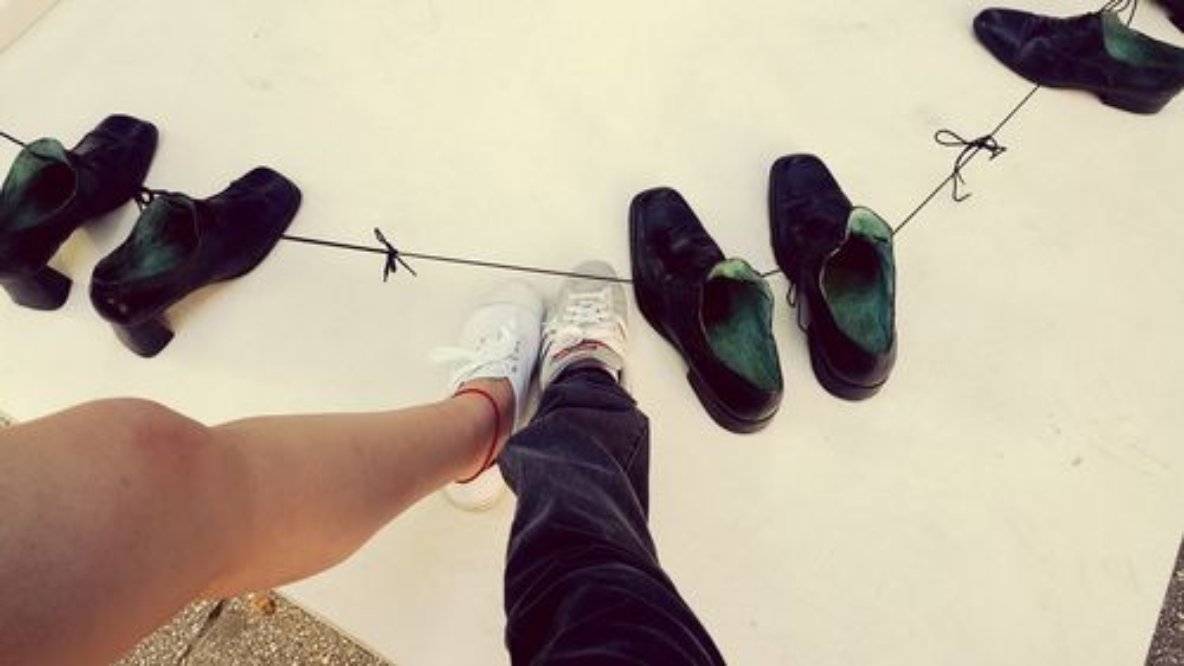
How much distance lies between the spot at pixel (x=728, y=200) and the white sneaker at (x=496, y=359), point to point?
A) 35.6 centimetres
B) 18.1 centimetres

A)

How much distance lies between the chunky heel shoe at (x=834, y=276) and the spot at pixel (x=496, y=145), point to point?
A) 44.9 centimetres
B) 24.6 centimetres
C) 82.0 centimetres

A)

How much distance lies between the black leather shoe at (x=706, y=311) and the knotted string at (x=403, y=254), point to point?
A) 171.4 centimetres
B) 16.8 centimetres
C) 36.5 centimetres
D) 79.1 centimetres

C)

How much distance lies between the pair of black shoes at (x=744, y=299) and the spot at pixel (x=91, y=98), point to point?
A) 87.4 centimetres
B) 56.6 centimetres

A)

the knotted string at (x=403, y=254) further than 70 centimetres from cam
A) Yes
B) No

A)

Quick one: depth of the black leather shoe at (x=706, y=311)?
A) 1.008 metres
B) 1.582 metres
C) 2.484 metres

A)

